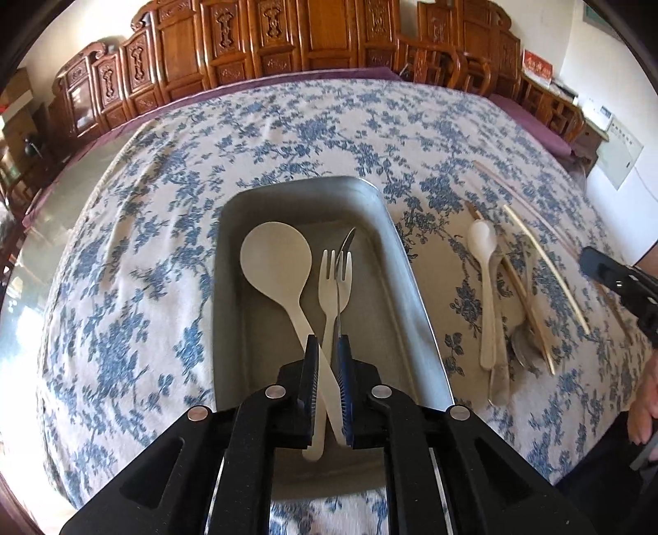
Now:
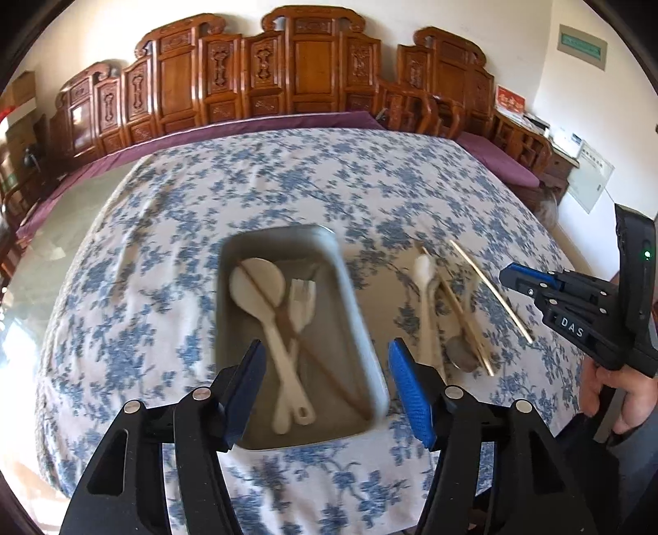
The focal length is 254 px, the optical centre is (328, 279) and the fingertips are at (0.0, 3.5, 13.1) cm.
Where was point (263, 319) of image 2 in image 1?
[286, 305]
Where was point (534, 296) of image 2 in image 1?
[622, 288]
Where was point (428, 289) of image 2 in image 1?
[491, 263]
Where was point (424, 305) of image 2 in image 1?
[487, 284]
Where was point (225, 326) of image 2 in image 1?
[233, 314]
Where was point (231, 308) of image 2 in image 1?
[242, 290]
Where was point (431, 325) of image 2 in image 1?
[495, 311]
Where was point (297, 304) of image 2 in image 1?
[329, 284]
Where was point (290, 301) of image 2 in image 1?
[320, 279]
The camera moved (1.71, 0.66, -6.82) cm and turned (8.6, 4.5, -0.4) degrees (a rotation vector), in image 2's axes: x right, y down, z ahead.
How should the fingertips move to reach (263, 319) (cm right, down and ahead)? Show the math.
In image 1: (286, 305)
Lens distortion: small
Without the rotation = (286, 305) rotated by (-8.6, -4.5, 0.4) degrees = (263, 345)
Disparity in y = 345 - 319 = 26 px
Pixels from centre = 345 - 279 = 66 px
Depth = (focal length · move down - pixels from centre · move ahead) / disparity = (254 · 0.66 - 66 · (-6.82)) / 26 = (167.64 - (-450.12)) / 26 = 617.76 / 26 = 23.8 cm
Right of the camera ≈ -6.3 cm
Down from the camera ≈ 3.8 cm
From the fingertips = (right, down, depth) - fingertips = (-6.3, 3.8, 23.8) - (0.0, 3.5, 13.1) = (-6.3, 0.3, 10.7) cm
Between the fingers? no
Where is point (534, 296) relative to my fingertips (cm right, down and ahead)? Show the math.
In image 1: (622, 288)
Lens distortion: too large to triangulate
Estimated depth ≈ 16.2 cm
Right of the camera ≈ 17.5 cm
Down from the camera ≈ 1.4 cm
From the fingertips = (right, down, depth) - fingertips = (17.5, 1.4, 16.2) - (0.0, 3.5, 13.1) = (17.5, -2.1, 3.1) cm
Between the fingers? no
